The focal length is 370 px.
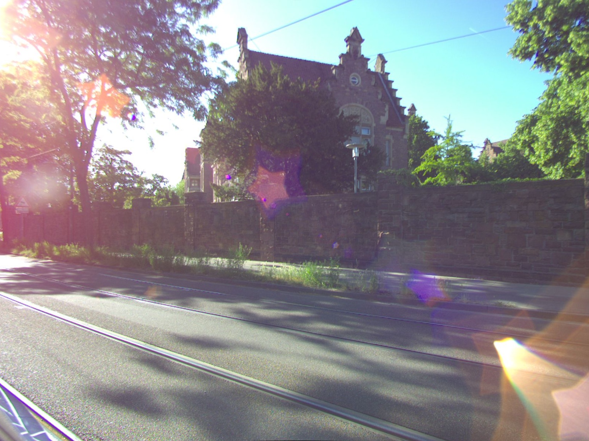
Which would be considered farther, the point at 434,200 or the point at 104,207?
the point at 104,207

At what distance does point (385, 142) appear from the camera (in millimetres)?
32799

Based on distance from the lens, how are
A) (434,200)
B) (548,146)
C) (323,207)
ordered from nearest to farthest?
(434,200), (323,207), (548,146)

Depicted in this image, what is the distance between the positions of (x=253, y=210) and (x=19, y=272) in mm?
8549

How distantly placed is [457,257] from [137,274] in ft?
32.0

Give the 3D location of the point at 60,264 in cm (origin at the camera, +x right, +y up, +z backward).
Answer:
(-1001, -183, -1585)

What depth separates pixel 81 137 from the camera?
14.6m

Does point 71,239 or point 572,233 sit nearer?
point 572,233

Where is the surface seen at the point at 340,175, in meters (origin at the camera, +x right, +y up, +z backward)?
(2.44, 2.31, -19.35)

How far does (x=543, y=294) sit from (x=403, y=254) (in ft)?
12.0

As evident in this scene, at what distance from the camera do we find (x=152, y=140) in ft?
66.2

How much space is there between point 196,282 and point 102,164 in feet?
128

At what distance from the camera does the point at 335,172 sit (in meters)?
19.3

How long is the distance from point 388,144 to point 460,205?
96.9 ft

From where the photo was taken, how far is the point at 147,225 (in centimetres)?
1889

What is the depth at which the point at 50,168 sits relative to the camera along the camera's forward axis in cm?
3720

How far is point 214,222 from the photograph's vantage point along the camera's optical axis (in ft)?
50.6

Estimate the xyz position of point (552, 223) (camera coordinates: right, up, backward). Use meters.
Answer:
(5.72, -0.06, -8.06)

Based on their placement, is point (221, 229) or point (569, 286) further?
point (221, 229)

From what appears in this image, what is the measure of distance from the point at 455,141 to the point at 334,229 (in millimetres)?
39966

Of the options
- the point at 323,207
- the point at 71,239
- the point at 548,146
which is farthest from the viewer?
the point at 71,239

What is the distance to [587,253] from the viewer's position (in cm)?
764

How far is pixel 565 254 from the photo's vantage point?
310 inches
